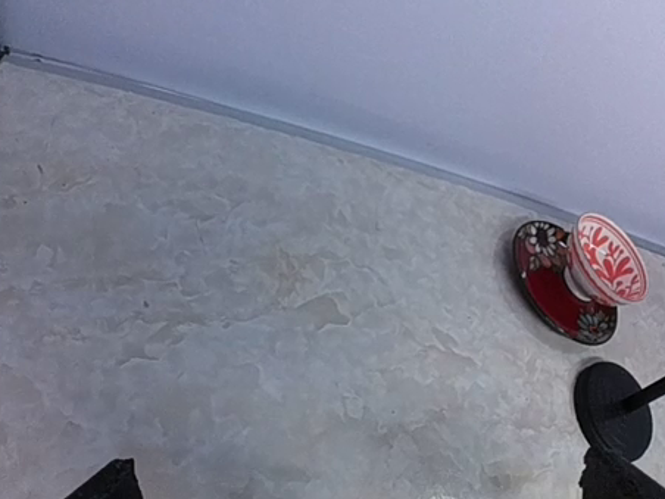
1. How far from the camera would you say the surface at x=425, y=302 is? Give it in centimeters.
approximately 45.0 centimeters
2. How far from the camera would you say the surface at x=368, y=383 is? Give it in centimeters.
approximately 38.1 centimeters
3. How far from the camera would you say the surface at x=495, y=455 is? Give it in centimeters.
approximately 38.5 centimeters
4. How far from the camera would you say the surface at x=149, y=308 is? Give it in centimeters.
approximately 34.4 centimeters
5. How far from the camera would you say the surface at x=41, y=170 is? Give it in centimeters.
approximately 36.5 centimeters
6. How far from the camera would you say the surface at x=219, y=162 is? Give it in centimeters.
approximately 44.5 centimeters
